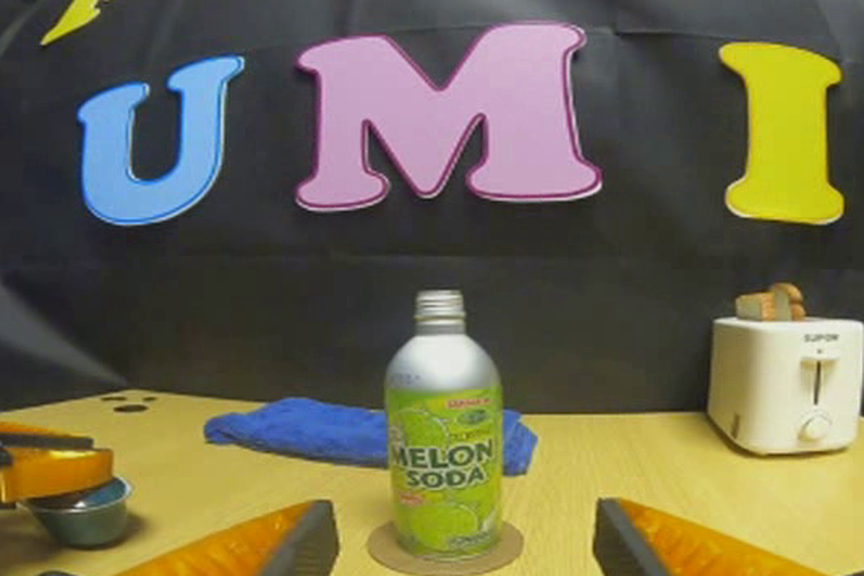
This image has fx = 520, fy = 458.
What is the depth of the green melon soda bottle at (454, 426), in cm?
30.3
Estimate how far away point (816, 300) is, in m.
0.58
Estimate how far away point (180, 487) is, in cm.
39.5
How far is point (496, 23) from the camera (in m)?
0.57
